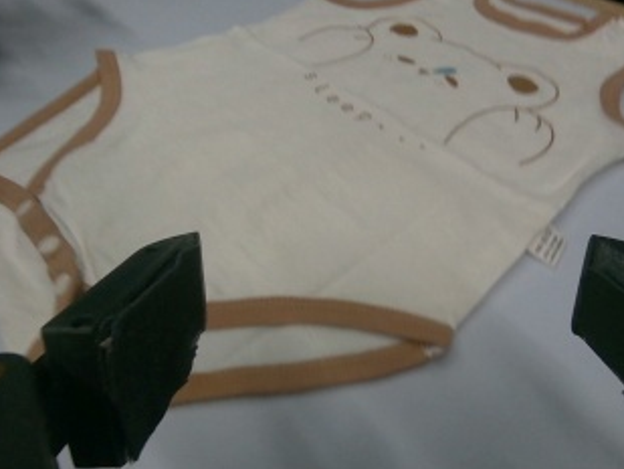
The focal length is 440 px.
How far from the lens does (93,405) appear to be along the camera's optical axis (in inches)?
2.56

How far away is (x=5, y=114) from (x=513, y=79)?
0.33 metres

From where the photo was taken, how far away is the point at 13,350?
169 mm

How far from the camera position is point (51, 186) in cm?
23.0

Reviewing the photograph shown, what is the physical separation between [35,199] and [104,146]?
0.05 meters

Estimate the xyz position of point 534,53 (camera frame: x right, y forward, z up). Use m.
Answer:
(0.167, 0.316, 0.136)

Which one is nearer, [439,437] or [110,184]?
[439,437]

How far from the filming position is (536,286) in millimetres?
178

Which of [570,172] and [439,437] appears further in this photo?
[570,172]

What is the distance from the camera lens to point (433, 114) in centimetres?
26.5

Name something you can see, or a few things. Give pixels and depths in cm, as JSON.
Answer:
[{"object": "small white tag", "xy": [550, 243], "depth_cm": 19.2}]

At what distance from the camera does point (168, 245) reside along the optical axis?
0.09 meters

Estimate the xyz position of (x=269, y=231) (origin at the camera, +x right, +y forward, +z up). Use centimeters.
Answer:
(-1.9, 20.5, 0.1)

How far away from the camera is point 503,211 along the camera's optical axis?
20.7 cm

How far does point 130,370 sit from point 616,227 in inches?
8.53

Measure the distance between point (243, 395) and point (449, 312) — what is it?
0.275 ft

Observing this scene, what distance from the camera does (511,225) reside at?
0.658ft

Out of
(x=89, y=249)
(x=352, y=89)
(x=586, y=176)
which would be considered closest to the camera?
(x=89, y=249)
